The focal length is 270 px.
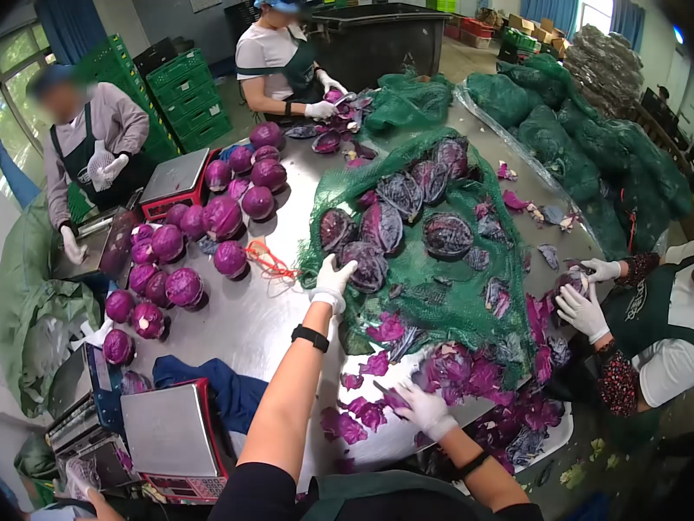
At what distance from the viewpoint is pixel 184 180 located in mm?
801

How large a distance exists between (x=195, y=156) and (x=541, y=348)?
4.257ft

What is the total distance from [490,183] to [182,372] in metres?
1.044

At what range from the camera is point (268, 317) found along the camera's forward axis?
648 millimetres

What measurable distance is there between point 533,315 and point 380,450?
0.511m

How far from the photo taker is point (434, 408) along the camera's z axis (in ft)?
1.466

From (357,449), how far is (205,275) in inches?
25.04

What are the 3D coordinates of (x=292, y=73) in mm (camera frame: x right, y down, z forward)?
(-214, -756, 868)

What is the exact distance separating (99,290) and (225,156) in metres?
0.764

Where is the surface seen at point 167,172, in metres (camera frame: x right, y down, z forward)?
(-0.717, -0.354, 0.852)

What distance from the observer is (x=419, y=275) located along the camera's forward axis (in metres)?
0.666

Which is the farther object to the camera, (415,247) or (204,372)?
(415,247)

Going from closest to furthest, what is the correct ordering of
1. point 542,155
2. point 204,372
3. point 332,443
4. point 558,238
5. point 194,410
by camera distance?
1. point 194,410
2. point 332,443
3. point 204,372
4. point 558,238
5. point 542,155

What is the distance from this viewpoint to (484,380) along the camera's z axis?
1.563 feet

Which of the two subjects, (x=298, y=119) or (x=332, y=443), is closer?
(x=332, y=443)

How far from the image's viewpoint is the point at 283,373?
0.369m

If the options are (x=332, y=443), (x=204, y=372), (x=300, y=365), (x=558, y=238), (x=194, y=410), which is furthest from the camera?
(x=558, y=238)

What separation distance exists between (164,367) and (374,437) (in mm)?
584

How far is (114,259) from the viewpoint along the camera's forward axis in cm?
69.6

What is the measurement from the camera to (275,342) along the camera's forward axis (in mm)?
615

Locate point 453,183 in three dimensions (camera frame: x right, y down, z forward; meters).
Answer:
(0.341, -0.242, 0.778)

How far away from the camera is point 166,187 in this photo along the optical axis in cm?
80.6

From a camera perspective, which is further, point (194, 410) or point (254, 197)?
point (254, 197)
